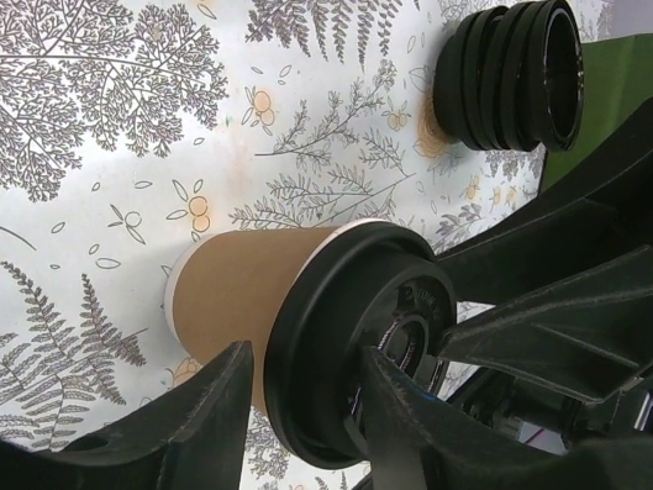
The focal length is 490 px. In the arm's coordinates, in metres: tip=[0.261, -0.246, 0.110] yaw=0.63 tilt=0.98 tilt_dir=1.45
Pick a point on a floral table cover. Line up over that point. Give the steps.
Floral table cover: at (105, 131)
Where the gripper would land: (304, 355)
Offset right in the image ~ -0.017 m
Offset up in the image ~ 0.072 m
Image right, in the arm's axes = (cos(yaw), sin(yaw)) = (cos(0.63), sin(0.63)) = (0.808, 0.589)
Image up, in the arm's axes = (-sin(yaw), cos(yaw)) = (-0.589, 0.808)
Move = offset right * image right + offset up * image up = -0.017 * (0.808, 0.589) + 0.072 * (-0.589, 0.808) = (-0.056, 0.048) m
New position = tip + move = (0.261, -0.246) + (-0.056, 0.048) = (0.205, -0.198) m
Distance to move = sqrt((-0.056)**2 + 0.048**2) = 0.074 m
Lined up before the move (within 0.02 m)? 0.074 >= 0.02, so no
